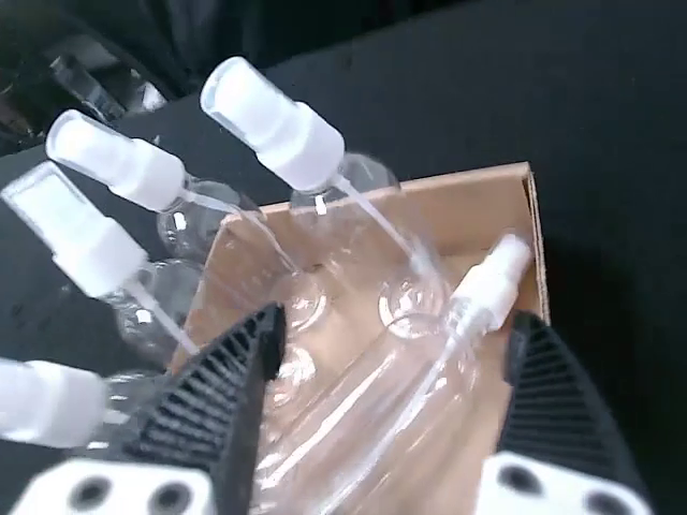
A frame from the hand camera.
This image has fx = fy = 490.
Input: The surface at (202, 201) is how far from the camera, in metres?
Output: ~0.208m
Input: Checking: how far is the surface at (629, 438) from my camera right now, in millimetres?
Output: ~175mm
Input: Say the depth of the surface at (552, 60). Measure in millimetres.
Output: ~282mm
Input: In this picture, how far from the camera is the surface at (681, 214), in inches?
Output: ~8.0in
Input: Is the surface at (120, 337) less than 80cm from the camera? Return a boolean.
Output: true
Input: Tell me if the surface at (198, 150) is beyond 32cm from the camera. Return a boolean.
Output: true
